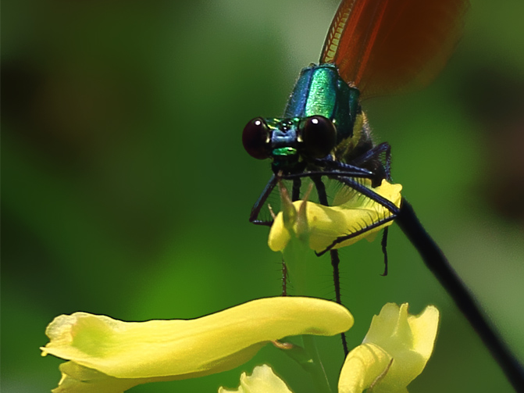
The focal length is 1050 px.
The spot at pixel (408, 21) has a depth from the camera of four inches.
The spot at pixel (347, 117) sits three inches from the camera.
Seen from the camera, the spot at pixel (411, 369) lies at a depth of three inches.
